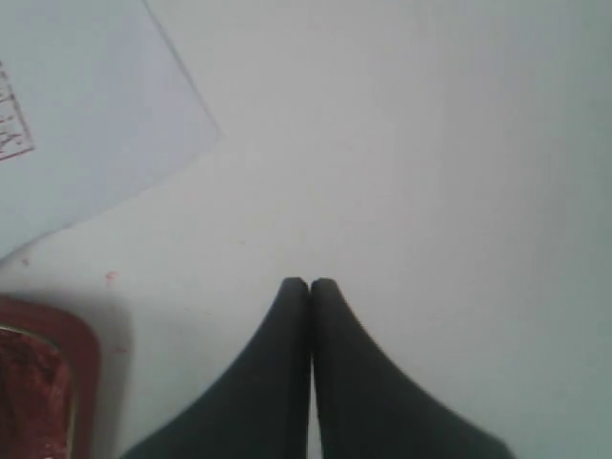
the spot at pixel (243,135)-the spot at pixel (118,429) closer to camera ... The spot at pixel (243,135)
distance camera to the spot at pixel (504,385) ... 22 centimetres
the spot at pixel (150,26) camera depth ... 19 centimetres
